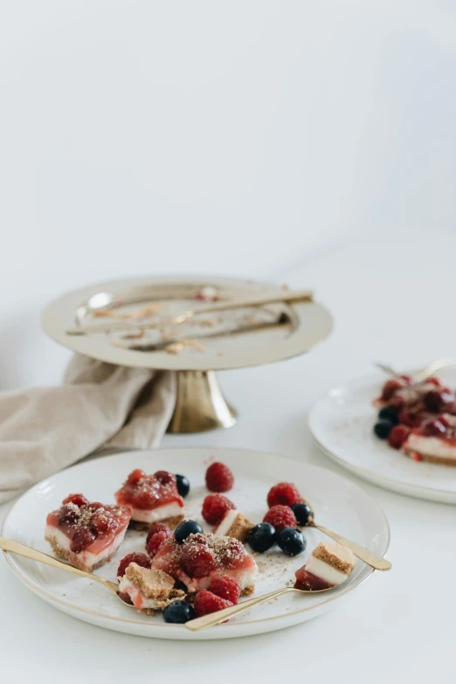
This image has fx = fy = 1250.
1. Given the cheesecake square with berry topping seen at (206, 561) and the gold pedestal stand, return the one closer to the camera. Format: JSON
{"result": "cheesecake square with berry topping"}
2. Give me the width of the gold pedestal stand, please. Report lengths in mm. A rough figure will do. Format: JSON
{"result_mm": 53}
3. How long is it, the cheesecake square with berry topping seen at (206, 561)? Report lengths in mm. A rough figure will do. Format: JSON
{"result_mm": 67}
